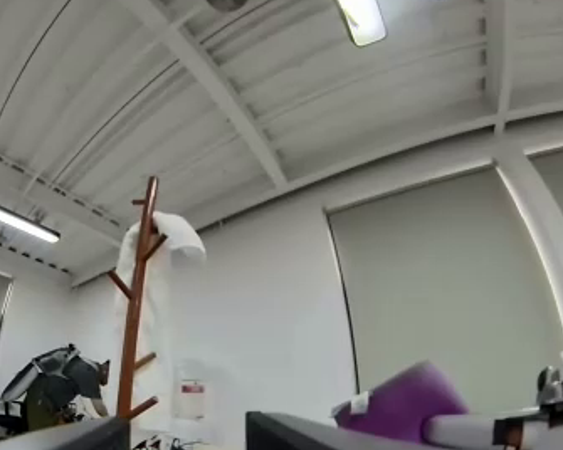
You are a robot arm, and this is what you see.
- So how far away from us is the spot at pixel (412, 163) in this picture? Use cm. No need to be exact.
- 224 centimetres.
- Say which is nearer to the lens: the spot at pixel (69, 227) or the spot at pixel (331, 324).
- The spot at pixel (331, 324).
- Can you estimate how far the spot at pixel (331, 324) is from the spot at pixel (194, 447)? Use cm. No need to be exact.
- 124 centimetres.
- What's the depth to the spot at pixel (22, 256)? Use cm. No need to be exact.
- 249 centimetres.
- is the spot at pixel (194, 447) more distant from the lens than the spot at pixel (313, 91)
Reply YES or NO.
- NO.
- For this image, determine the depth of the spot at pixel (336, 247). Use cm. No need to be exact.
- 215 centimetres.
- Any idea how far the spot at pixel (22, 256) is from the spot at pixel (336, 247)? Use cm. No need to be exact.
- 422 centimetres.
- Straight-line distance, the spot at pixel (412, 163) to the spot at pixel (313, 91)? Use cm. No need to be exact.
- 103 centimetres.
